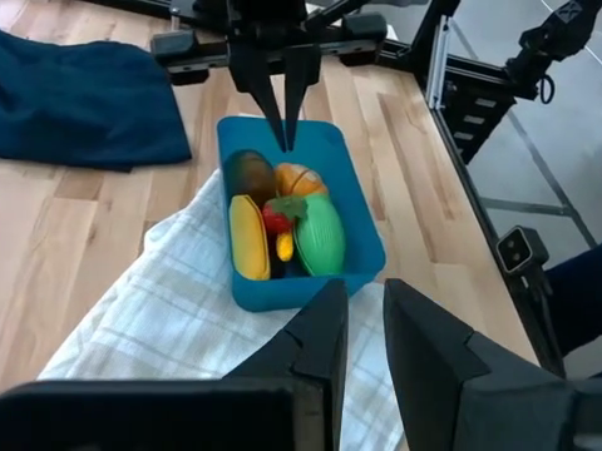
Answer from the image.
distance from camera to the surface at (163,177)?
(a) 0.448 meters
(b) 0.886 meters
a
The surface at (23,77): how much farther than the surface at (210,239)?
(a) 0.062 meters
(b) 0.124 meters
a
Which of the surface at (422,367) and the surface at (243,38) is the camera farther from?
(a) the surface at (243,38)
(b) the surface at (422,367)
a
Which is further into the scene, the surface at (423,326) or the surface at (493,104)?
(a) the surface at (493,104)
(b) the surface at (423,326)
a
Between the surface at (243,38) and the surface at (422,367), what's the distance?
(a) 0.141 meters
(b) 0.307 meters
b
Based on this photo, what's the distance between the surface at (23,77) and the surface at (210,239)?
(a) 0.531 meters
(b) 0.273 meters
b
How much is the distance from the surface at (423,326) to the surface at (163,177)?
(a) 0.416 meters
(b) 0.763 meters
(c) 1.401 meters
a
